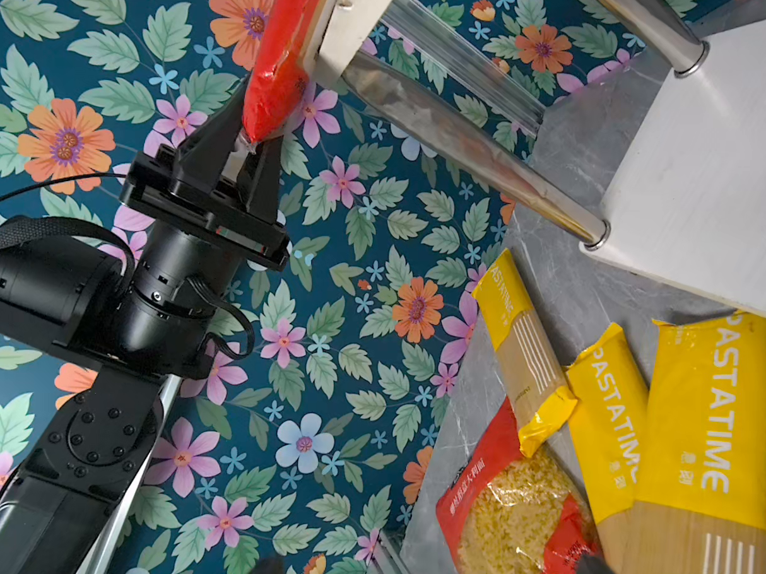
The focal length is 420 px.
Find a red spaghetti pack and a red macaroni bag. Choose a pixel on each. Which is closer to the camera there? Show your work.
Red spaghetti pack: at (513, 514), depth ~ 42.9 cm
Red macaroni bag: at (290, 46), depth ~ 23.2 cm
Compare the depths: 23.2 < 42.9
Closer: red macaroni bag
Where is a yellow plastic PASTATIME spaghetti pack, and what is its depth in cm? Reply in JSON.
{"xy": [534, 380], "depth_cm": 46.4}
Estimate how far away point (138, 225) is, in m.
0.551
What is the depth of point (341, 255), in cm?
66.8
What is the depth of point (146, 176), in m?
0.263
